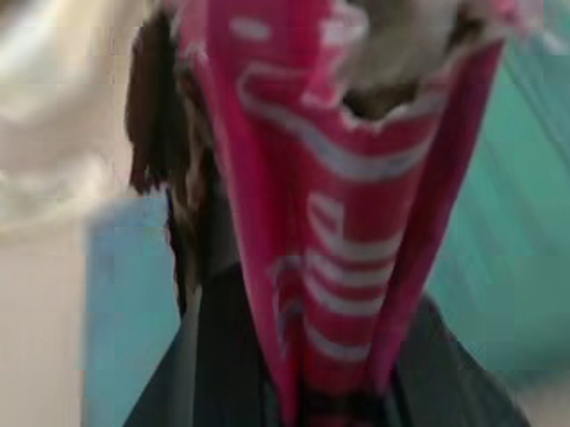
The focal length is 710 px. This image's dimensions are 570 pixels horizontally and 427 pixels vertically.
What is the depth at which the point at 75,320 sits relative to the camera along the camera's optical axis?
376 mm

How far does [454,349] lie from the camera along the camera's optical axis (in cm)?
7.0

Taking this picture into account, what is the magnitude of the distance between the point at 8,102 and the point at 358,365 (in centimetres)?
39.2

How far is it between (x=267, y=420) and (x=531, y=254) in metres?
0.160

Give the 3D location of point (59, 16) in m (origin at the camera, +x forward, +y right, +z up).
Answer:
(0.379, -0.123, 0.108)

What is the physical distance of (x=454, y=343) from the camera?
0.235ft

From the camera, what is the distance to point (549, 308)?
20.1 cm

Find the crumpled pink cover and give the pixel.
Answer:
(352, 158)

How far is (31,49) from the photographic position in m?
0.374

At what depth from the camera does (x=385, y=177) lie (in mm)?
55

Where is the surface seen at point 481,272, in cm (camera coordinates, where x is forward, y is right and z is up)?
(21.2, 5.7, -1.7)

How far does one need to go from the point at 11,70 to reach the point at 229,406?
14.29 inches

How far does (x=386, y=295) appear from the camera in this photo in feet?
0.203

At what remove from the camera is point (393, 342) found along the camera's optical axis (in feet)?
0.210

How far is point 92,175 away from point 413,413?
15.84 inches
